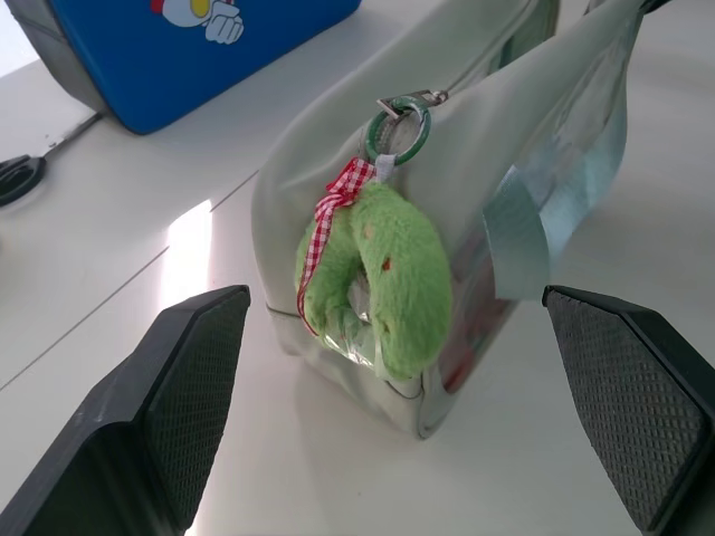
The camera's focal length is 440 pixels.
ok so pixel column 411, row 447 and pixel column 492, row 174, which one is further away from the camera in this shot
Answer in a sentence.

Comparing pixel column 492, row 174 and pixel column 411, row 447, the more distant object is pixel column 411, row 447.

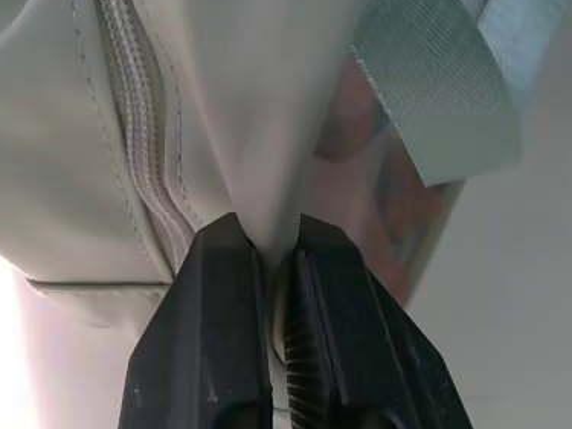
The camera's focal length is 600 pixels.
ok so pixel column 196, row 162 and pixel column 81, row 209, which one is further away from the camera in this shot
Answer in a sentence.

Comparing pixel column 81, row 209 and pixel column 196, row 162, the more distant object is pixel column 81, row 209.

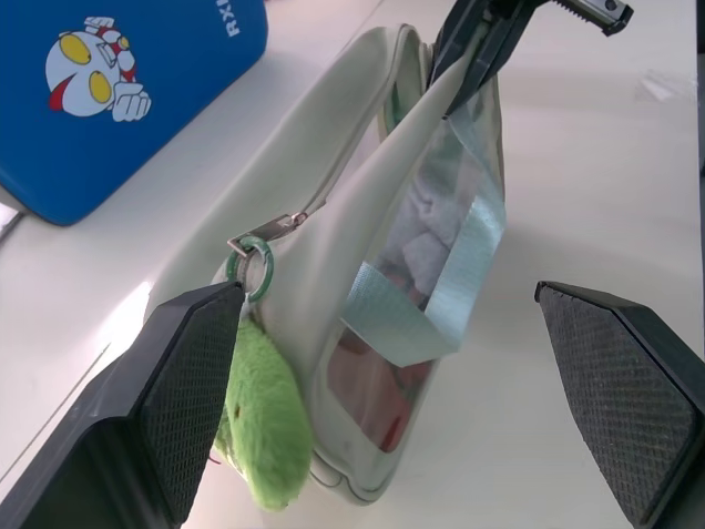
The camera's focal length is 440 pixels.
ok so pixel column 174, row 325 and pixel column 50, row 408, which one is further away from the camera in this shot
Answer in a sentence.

Comparing pixel column 50, row 408 and pixel column 174, row 325, the more distant object is pixel column 50, row 408.

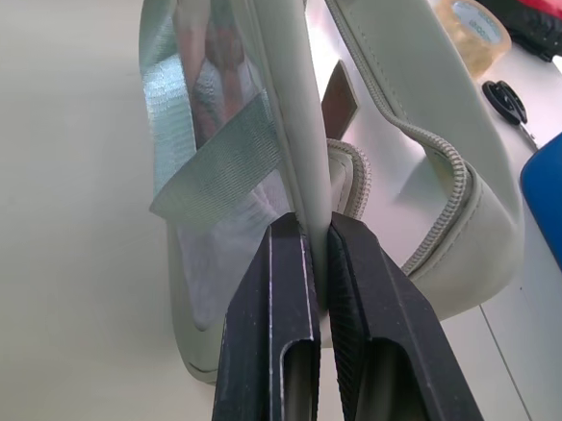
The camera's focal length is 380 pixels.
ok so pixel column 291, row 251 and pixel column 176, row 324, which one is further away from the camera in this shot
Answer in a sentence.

Comparing pixel column 176, row 324 and pixel column 291, row 251, the more distant object is pixel column 176, row 324.

